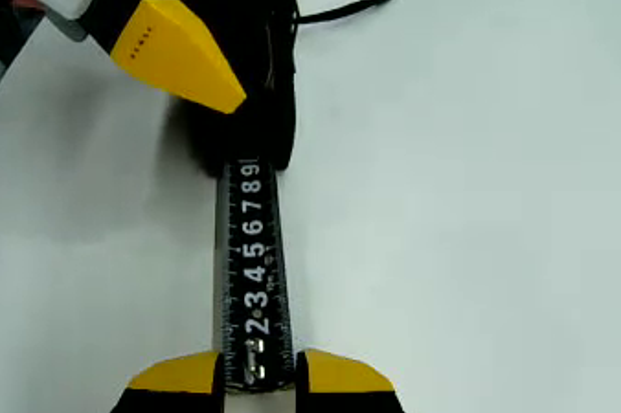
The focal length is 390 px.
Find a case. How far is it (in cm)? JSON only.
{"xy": [252, 41], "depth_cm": 15.6}
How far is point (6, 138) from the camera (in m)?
0.216
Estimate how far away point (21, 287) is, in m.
0.151
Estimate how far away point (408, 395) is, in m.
0.118
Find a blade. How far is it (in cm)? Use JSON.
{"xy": [252, 279], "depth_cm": 12.5}
